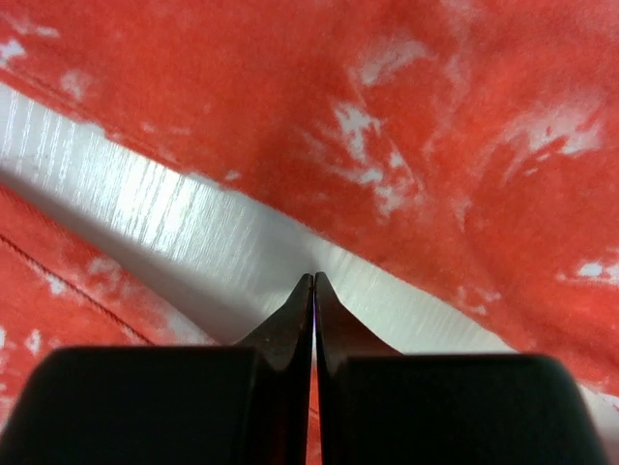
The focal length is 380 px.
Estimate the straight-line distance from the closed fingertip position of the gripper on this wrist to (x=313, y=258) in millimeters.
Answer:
9

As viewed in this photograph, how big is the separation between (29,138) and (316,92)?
94mm

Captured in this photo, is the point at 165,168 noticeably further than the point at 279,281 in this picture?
No

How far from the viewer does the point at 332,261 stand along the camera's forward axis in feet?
0.493

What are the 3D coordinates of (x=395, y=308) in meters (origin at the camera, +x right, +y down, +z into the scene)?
(0.034, 0.032, 0.162)

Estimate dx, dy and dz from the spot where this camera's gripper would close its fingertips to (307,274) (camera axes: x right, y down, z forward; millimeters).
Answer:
(-1, -4, -7)

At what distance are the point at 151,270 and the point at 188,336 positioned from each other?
3.2 cm

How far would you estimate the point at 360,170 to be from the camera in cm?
12.6

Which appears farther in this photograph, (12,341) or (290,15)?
(12,341)

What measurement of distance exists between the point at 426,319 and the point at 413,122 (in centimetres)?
8.6

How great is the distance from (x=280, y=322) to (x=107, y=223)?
0.263 feet

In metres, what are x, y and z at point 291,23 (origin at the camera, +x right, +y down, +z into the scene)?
(-0.007, -0.063, 0.112)

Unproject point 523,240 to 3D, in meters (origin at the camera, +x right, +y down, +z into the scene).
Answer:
(0.080, 0.002, 0.145)

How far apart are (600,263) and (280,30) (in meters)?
0.152

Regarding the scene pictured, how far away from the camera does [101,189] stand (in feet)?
0.424

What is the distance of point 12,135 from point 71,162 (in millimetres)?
18

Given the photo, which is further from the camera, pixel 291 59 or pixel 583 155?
pixel 583 155

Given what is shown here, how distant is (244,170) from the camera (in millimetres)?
127

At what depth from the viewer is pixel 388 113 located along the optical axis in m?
0.123

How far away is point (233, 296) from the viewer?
150 millimetres

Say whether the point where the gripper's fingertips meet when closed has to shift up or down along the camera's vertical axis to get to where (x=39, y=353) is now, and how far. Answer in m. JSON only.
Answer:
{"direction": "down", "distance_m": 0.027}

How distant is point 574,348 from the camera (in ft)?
0.550

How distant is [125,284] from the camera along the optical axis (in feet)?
0.459

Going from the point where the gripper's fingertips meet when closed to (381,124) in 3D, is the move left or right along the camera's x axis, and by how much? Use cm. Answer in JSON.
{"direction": "right", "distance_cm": 2.3}

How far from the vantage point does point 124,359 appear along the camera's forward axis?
3.4cm
